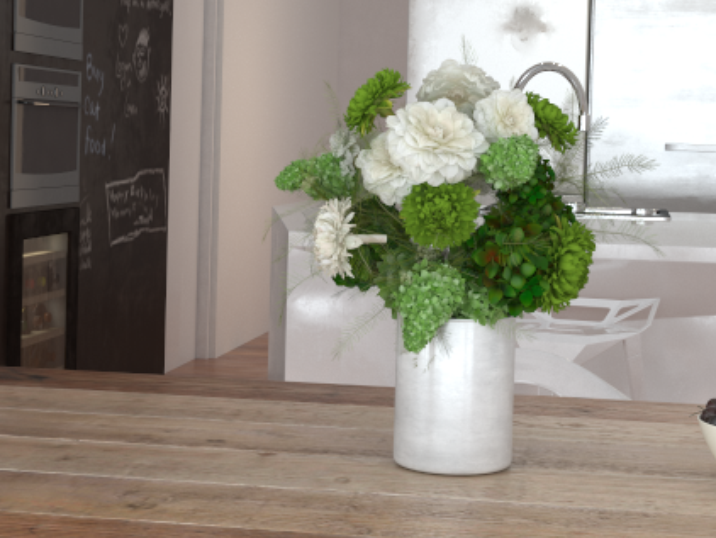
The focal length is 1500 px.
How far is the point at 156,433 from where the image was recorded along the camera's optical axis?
5.93ft

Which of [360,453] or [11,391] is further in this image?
[11,391]

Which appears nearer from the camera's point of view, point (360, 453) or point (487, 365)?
point (487, 365)

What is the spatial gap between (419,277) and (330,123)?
8.29 metres

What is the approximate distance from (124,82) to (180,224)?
126cm

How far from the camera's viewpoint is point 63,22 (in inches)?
204

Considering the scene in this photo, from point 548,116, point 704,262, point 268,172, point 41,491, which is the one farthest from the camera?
point 268,172

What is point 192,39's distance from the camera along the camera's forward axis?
7017 millimetres

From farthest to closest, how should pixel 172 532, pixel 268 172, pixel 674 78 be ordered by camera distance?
1. pixel 268 172
2. pixel 674 78
3. pixel 172 532

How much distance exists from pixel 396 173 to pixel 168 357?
214 inches

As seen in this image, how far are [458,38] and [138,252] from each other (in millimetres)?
1682

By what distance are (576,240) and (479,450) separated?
246 millimetres

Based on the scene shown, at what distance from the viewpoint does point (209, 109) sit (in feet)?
23.7

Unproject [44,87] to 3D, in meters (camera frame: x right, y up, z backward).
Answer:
(-1.05, 0.61, -5.03)

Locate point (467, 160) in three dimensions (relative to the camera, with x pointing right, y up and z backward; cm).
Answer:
(11, 11, -154)

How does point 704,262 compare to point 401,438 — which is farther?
point 704,262

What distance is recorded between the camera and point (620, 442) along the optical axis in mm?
1818

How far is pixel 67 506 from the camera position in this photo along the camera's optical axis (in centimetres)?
145

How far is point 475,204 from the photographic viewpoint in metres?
1.57

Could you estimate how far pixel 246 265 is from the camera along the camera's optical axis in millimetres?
7854

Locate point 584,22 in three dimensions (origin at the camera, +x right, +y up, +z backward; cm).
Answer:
(79, 85, -515)

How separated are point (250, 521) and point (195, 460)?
0.27m

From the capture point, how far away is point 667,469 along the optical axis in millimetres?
1673
